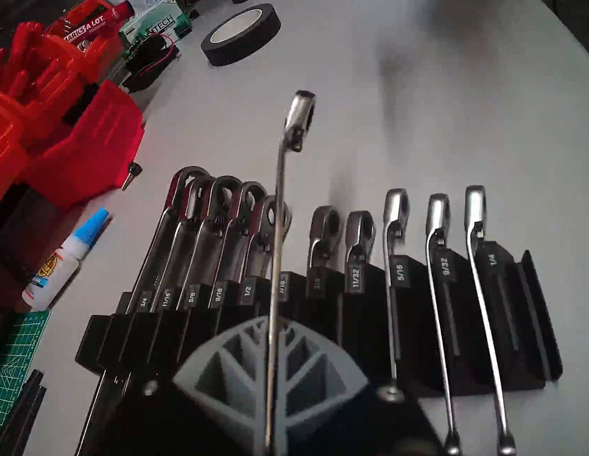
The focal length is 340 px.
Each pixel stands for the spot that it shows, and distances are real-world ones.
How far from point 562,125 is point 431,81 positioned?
98 mm

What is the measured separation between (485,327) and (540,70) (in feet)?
0.65

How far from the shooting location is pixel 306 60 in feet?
1.14

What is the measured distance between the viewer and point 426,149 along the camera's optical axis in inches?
8.32

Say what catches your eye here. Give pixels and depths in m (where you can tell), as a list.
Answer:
- black rack [423,344]: 0.127 m
- vacant groove [282,293]
- chrome wrench [277,250]

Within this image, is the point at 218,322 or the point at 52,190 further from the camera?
the point at 52,190

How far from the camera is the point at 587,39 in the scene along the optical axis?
4.517 ft

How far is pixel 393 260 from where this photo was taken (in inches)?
5.88

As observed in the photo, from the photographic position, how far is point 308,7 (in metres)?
0.44

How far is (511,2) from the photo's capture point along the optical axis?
27.3 centimetres

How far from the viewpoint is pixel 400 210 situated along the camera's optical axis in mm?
178

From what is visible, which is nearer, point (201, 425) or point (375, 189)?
point (201, 425)

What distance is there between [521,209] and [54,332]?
33.8 cm

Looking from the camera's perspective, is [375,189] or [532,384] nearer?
[532,384]

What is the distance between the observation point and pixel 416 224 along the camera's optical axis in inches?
7.21

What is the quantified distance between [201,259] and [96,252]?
153mm

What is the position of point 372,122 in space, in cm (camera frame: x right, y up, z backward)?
(5.7, 7.6, -24.6)

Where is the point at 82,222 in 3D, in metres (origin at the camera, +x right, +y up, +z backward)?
(-0.228, 0.005, -0.341)
